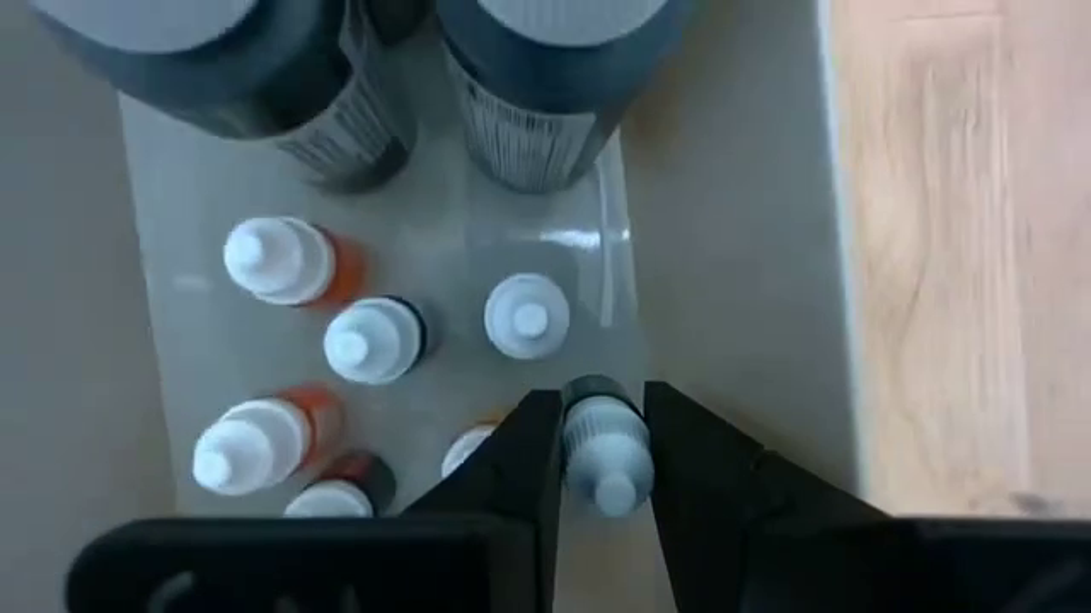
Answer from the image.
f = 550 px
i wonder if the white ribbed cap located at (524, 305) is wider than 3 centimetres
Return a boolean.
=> false
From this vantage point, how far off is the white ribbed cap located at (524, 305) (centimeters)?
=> 10.8
